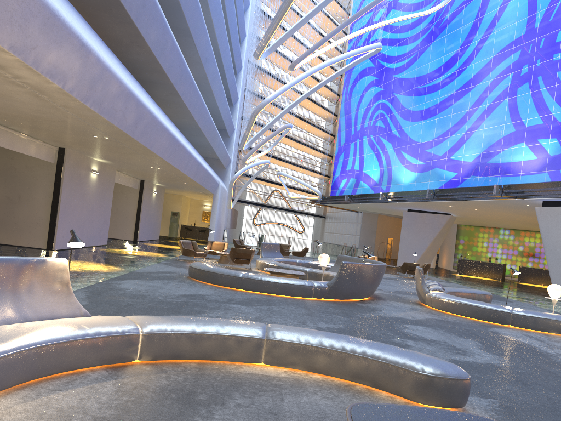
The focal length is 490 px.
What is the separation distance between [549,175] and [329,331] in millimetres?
17625

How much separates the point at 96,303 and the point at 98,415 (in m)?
4.58

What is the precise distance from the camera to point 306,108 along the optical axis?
5476 cm

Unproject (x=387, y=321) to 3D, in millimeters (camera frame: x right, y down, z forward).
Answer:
(2133, 1879, 9669)

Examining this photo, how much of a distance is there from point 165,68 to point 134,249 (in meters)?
9.06

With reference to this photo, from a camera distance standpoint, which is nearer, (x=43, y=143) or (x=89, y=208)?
(x=43, y=143)

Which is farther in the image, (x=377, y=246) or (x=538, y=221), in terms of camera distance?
(x=377, y=246)

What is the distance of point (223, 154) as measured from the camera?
34262 millimetres

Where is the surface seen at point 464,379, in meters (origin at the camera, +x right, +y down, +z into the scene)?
(1.77, 1.47, 4.68)

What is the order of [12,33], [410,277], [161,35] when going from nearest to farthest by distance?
[12,33] < [161,35] < [410,277]

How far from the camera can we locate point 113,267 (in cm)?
1333

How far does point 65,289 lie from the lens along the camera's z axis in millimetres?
5069

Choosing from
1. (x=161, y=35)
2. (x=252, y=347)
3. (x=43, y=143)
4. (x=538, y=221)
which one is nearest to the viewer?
(x=252, y=347)

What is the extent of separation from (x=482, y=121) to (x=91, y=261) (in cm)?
2079

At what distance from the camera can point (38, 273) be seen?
4.87m

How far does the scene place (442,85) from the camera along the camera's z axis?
29097mm

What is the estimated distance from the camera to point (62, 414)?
3603 millimetres

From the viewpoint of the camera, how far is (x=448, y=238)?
133 ft

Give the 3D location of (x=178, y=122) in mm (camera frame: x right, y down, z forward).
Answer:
(-5563, -5691, 26437)

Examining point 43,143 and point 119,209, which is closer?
point 43,143

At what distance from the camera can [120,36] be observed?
14.5 metres

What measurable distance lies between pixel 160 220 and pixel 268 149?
854 centimetres

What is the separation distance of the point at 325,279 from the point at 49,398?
1184cm
